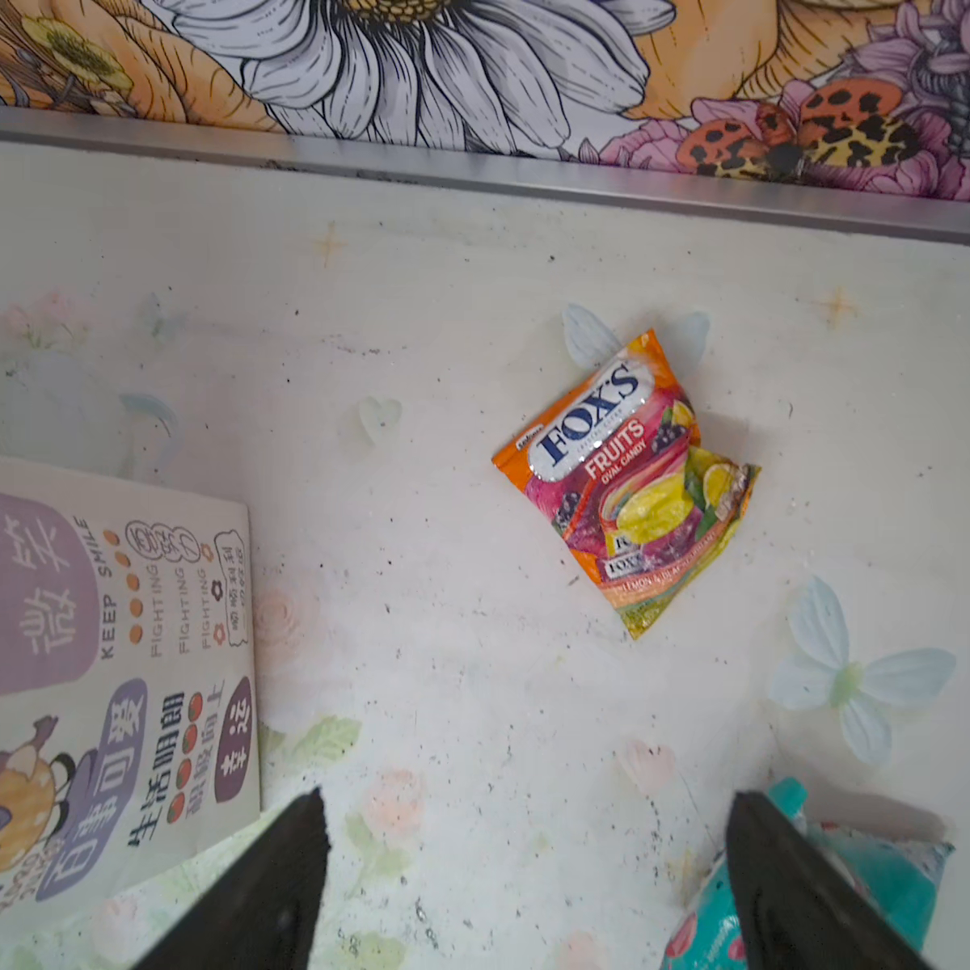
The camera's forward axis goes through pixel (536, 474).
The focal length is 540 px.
Tell me where the candy packet is, measured from the fingertips: x, y, z in inches, camera axes x forward, y right, z up.
(9.8, 2.5, 2.8)
